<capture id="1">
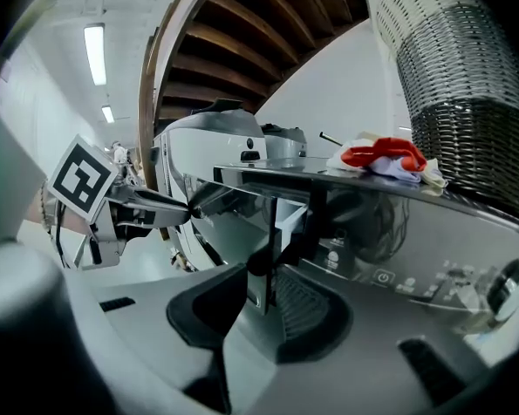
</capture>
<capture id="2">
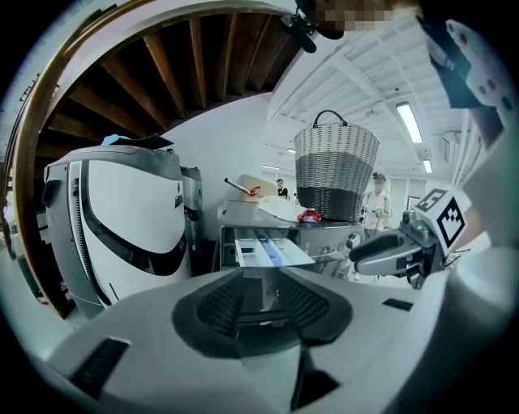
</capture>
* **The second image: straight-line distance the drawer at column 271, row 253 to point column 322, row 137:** 49.8 centimetres
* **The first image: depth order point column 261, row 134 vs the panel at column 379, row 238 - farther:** point column 261, row 134
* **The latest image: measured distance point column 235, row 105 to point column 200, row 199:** 136.9 centimetres
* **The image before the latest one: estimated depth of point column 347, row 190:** 9.7 centimetres
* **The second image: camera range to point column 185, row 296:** 5.2 centimetres
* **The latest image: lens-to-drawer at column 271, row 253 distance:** 28.5 centimetres
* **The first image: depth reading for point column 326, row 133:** 118.8 centimetres
